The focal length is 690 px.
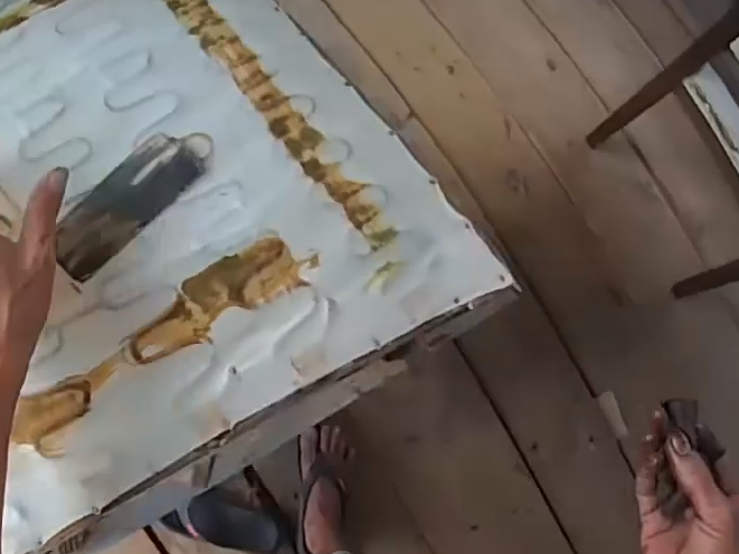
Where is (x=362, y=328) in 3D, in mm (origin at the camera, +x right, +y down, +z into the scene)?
(-5, 36, 488)

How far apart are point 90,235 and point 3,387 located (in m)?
0.128

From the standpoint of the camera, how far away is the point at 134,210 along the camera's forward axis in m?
0.452

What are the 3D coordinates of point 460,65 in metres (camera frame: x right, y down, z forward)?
(0.222, -0.499, 1.562)

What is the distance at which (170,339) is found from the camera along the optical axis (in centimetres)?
45.2

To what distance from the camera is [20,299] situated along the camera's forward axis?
1.210 ft

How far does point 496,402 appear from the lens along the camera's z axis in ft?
4.606

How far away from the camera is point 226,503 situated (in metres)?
1.150

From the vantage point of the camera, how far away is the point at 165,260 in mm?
456

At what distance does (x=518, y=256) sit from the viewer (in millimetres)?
1476

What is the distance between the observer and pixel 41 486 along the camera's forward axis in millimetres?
414

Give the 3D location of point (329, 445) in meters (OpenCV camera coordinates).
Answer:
(-0.070, 0.304, 1.219)

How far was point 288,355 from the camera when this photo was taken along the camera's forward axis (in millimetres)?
471
